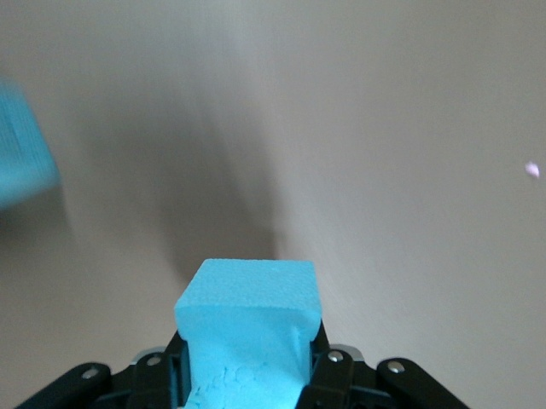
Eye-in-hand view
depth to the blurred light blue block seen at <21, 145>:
0.22 meters
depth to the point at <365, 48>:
0.24 meters
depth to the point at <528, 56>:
0.25 meters
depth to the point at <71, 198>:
0.23 meters
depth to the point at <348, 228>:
0.25 meters
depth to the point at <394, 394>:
0.10 meters
